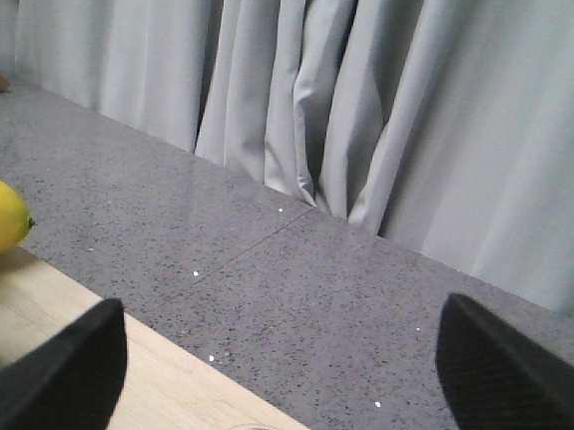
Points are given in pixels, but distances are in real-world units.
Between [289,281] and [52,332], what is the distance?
0.21m

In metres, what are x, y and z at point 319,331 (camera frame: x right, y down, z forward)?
(0.027, 0.095, 0.402)

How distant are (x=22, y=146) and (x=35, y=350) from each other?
58.7 centimetres

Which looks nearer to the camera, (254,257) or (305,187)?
(254,257)

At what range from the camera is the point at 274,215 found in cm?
57.4

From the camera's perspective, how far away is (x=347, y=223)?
599mm

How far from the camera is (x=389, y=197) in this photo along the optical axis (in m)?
0.60

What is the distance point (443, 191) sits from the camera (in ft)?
1.87

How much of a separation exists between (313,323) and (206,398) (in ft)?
0.45

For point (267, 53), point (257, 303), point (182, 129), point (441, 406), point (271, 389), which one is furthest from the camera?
point (182, 129)

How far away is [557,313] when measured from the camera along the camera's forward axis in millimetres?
516

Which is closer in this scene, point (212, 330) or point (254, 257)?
point (212, 330)

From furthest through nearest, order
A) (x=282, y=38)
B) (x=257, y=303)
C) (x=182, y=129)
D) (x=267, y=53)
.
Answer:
(x=182, y=129)
(x=267, y=53)
(x=282, y=38)
(x=257, y=303)

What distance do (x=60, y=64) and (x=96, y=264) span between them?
1.620 feet

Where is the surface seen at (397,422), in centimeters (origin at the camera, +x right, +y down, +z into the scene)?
(7.4, 13.9, 33.5)

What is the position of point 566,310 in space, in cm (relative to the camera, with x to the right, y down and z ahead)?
(29.5, 10.1, 52.2)

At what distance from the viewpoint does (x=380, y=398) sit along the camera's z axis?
0.35m

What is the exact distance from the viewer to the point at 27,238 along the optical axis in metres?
0.43

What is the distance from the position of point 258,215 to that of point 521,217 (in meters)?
0.28

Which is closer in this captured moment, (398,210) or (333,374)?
(333,374)

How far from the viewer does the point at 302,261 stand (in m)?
0.50

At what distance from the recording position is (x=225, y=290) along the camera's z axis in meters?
0.42

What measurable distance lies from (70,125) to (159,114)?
0.12 meters
